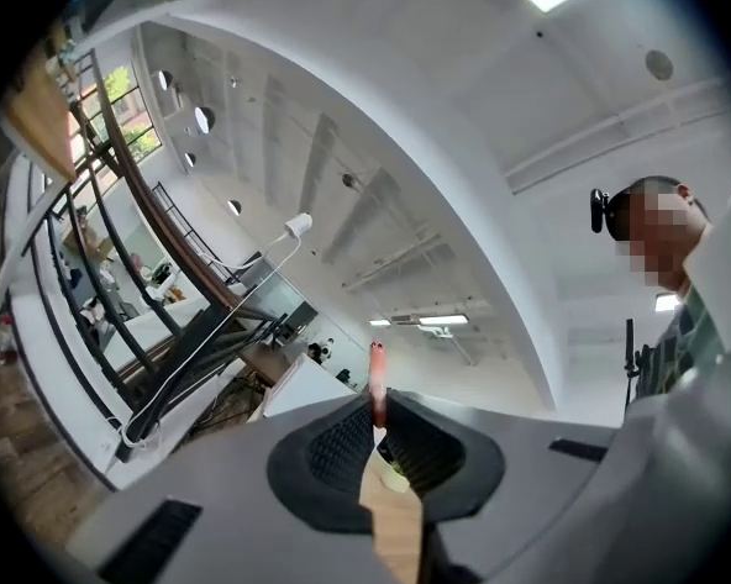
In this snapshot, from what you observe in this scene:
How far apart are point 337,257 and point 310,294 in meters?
1.813

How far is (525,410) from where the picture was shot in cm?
210.4

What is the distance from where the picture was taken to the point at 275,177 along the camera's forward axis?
4.697 m

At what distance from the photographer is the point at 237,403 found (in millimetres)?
1651

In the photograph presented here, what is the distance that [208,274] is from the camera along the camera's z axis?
0.544 meters

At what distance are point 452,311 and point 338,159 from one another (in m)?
3.711

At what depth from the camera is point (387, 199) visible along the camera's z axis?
3090 millimetres

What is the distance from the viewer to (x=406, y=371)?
512.3 centimetres

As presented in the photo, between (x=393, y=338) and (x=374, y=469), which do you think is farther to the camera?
(x=393, y=338)

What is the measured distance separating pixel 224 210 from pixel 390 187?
6229mm

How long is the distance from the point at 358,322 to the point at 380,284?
2.390 metres

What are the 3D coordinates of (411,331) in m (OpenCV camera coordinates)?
(1.375, 1.179, 5.374)

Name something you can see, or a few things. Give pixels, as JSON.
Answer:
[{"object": "thin pink shrimp", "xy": [375, 364]}]

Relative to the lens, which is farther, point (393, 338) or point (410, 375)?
point (393, 338)

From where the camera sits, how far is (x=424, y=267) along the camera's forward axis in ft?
11.588

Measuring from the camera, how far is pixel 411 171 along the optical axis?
101.7 cm

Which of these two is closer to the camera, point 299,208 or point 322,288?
point 299,208

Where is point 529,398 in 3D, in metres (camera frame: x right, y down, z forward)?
(2.711, 1.761, 2.200)
